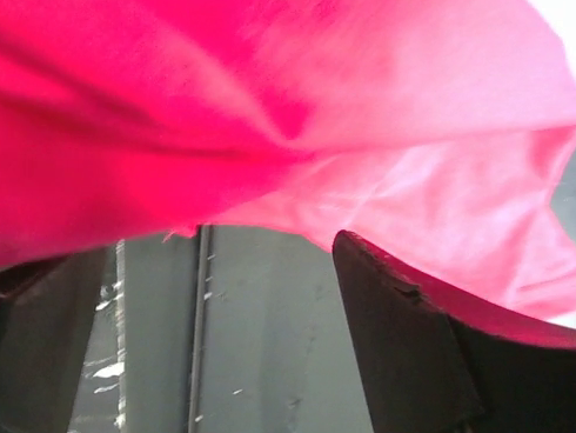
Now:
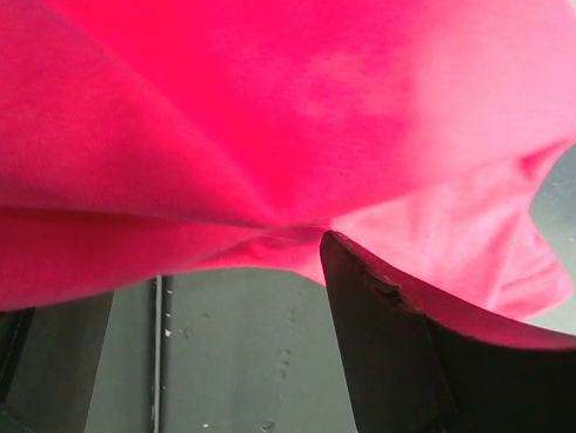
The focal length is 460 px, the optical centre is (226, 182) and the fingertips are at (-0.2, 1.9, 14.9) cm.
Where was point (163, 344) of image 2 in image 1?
[204, 306]
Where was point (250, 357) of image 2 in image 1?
[280, 327]
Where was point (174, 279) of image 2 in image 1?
[215, 245]
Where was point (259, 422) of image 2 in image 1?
[285, 397]
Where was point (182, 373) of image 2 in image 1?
[218, 337]
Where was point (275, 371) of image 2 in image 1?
[302, 346]
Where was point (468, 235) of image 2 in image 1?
[485, 229]
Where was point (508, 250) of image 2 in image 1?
[525, 246]
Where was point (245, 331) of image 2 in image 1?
[275, 301]
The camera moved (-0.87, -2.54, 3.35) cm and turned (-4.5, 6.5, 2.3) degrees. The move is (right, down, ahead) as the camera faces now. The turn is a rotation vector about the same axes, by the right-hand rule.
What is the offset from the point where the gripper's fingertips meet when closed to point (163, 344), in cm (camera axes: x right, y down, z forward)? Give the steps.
Match in image 1: (204, 306)
Lens distortion: small
With the camera's turn undone = (204, 306) rotated by (4.5, -6.5, -2.3) degrees = (156, 271)
Parallax in y = 271 − 344 = -73 px
Pixels from centre = 271 − 182 = 89 px
Depth = (focal length × move down − pixels from centre × move ahead) / parallax = (460 × (-2.54) − 89 × 3.35) / (-73) = (-1168.4 − 298.15) / (-73) = -1466.55 / (-73) = 20.1 cm
Right of the camera = (x − centre x) × depth / focal length = (163 − 226) × 20.1 / 460 = -2.8 cm
Down from the camera = (y − centre y) × depth / focal length = (344 − 182) × 20.1 / 460 = 7.1 cm
From the fingertips = (right, down, depth) − fingertips = (-2.8, 7.1, 20.1) − (-0.2, 1.9, 14.9) = (-2.6, 5.2, 5.2) cm
Between the fingers? no
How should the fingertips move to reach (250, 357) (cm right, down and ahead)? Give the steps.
Match in image 1: (280, 327)
Lens distortion: small
With the camera's turn undone = (280, 327) rotated by (4.5, -6.5, -2.3) degrees = (232, 286)
Parallax in y = 286 − 357 = -71 px
Pixels from centre = 286 − 182 = 104 px
Depth = (focal length × move down − pixels from centre × move ahead) / parallax = (460 × (-2.54) − 104 × 3.35) / (-71) = (-1168.4 − 348.4) / (-71) = -1516.8 / (-71) = 21.4 cm
Right of the camera = (x − centre x) × depth / focal length = (250 − 226) × 21.4 / 460 = 1.1 cm
Down from the camera = (y − centre y) × depth / focal length = (357 − 182) × 21.4 / 460 = 8.1 cm
From the fingertips = (right, down, depth) − fingertips = (1.1, 8.1, 21.4) − (-0.2, 1.9, 14.9) = (1.3, 6.2, 6.5) cm
Between the fingers? no
